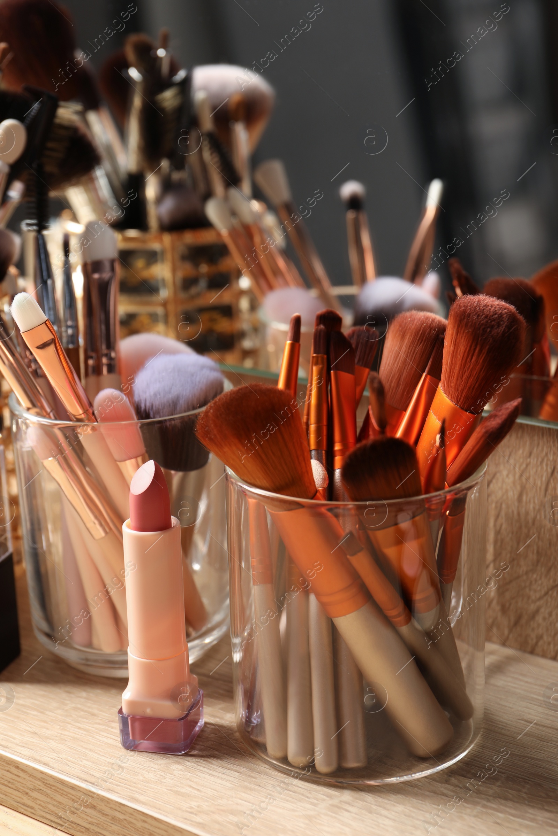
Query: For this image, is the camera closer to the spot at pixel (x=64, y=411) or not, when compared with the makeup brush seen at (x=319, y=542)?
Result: no
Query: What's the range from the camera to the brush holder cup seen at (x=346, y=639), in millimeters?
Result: ~388 mm
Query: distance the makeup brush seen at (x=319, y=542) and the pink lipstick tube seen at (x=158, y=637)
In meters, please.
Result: ~0.074 m
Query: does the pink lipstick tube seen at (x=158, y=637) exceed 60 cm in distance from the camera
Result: no
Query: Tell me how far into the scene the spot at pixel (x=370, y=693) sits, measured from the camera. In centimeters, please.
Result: ~39.4 cm
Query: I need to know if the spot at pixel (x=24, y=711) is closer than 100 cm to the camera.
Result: yes
